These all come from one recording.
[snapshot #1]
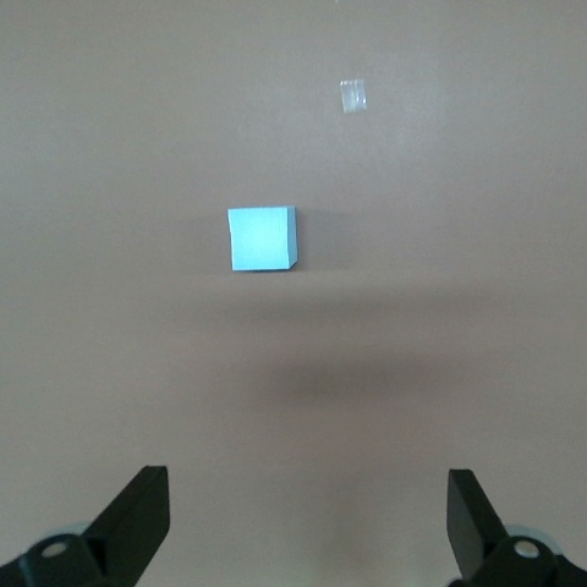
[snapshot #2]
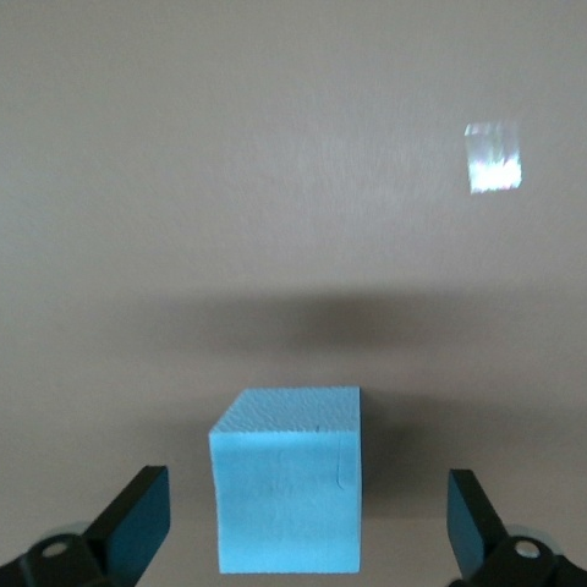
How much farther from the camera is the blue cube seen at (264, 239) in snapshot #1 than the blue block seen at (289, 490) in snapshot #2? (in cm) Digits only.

29.0

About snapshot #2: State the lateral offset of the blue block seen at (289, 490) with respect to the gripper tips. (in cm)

1.0 left

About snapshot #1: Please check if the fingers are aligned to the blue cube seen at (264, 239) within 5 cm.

no

